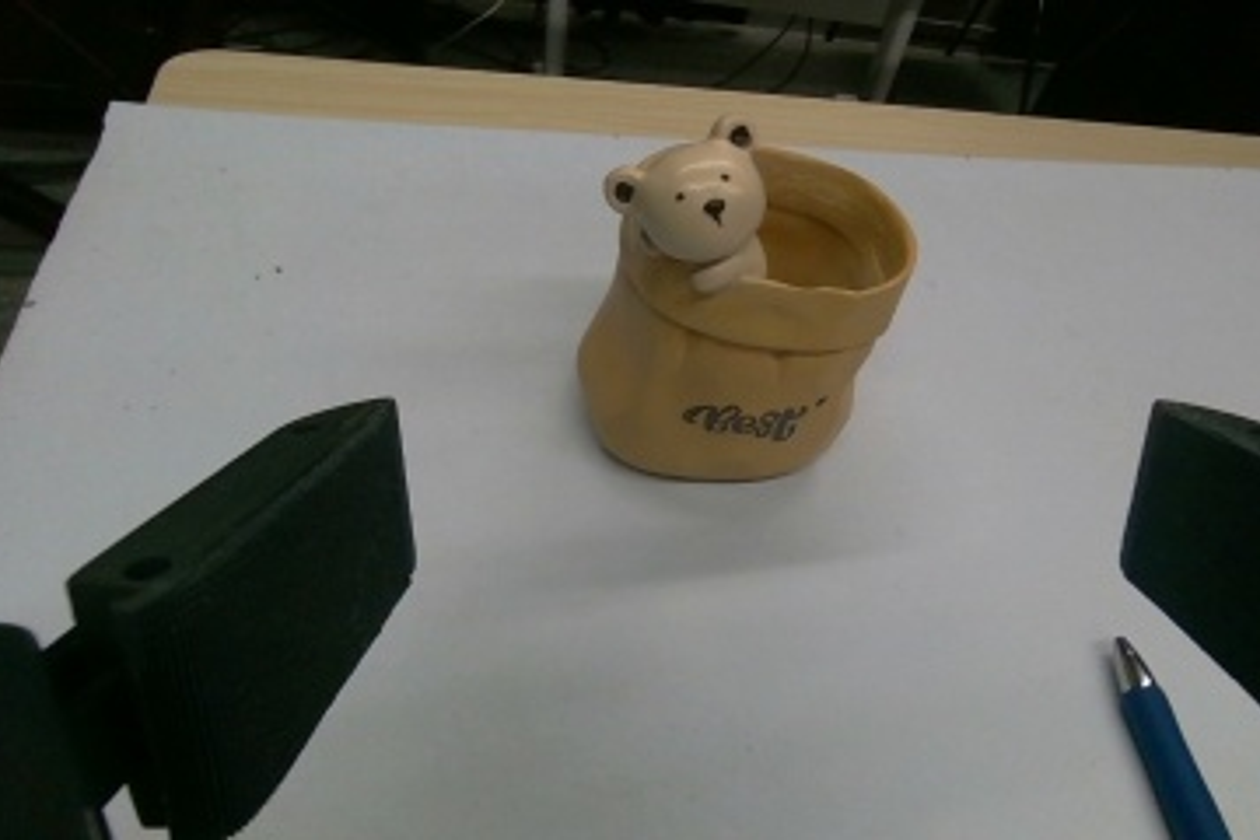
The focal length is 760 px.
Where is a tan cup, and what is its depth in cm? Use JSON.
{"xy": [715, 372], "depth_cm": 19.6}
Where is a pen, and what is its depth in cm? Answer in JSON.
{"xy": [1177, 785], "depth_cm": 19.2}
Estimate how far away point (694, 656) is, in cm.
19.8
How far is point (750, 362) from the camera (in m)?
0.193
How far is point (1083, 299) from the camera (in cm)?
35.3
